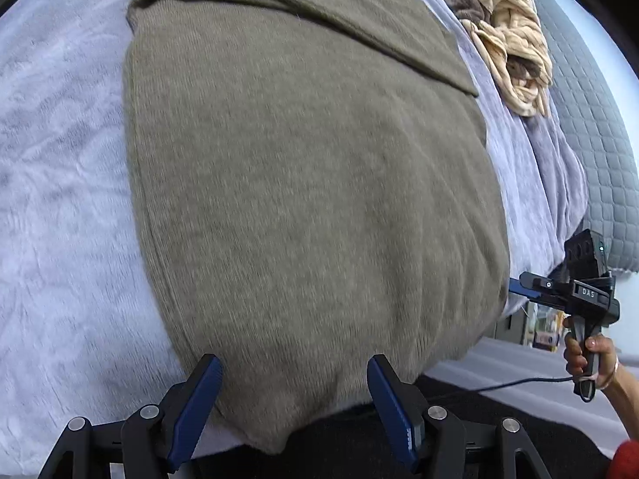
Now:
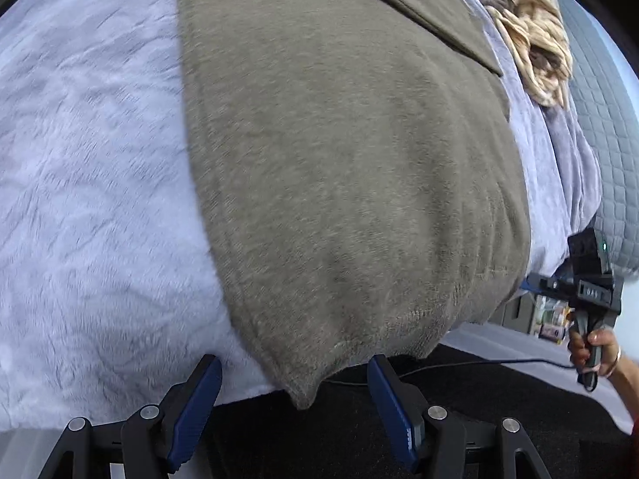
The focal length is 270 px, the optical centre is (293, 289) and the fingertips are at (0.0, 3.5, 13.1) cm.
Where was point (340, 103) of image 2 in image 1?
[291, 174]
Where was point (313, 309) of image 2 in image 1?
[266, 390]
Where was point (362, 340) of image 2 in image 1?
[318, 406]
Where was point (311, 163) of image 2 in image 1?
[257, 254]
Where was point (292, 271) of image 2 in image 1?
[242, 363]
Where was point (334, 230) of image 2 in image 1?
[280, 320]
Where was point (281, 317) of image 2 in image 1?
[238, 399]
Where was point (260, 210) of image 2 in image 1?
[210, 310]
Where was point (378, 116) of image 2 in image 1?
[332, 181]
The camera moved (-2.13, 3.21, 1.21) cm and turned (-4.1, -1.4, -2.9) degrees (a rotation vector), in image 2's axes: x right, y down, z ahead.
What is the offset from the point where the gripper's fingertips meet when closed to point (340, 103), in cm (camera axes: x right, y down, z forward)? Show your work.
In image 1: (291, 174)
Lens distortion: too large to triangulate
Estimated depth ≈ 12.0 cm
Right of the camera ≈ 2.6 cm
Down from the camera ≈ -10.2 cm
Offset = (right, down, depth) - fingertips = (2.6, -10.2, 12.0) - (0.0, 3.5, 13.1) = (2.6, -13.7, -1.1) cm
Between the fingers? no
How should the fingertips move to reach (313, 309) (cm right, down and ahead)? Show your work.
In image 1: (266, 390)
Lens distortion: too large to triangulate
Estimated depth ≈ 12.8 cm
Right of the camera = (x - centre x) · depth / focal length = (313 - 293) · 12.8 / 270 = 0.9 cm
Down from the camera = (y - centre y) · depth / focal length = (309 - 289) · 12.8 / 270 = 0.9 cm
Offset = (right, down, depth) - fingertips = (0.9, 0.9, 12.8) - (0.0, 3.5, 13.1) = (0.9, -2.6, -0.3) cm
Between the fingers? no
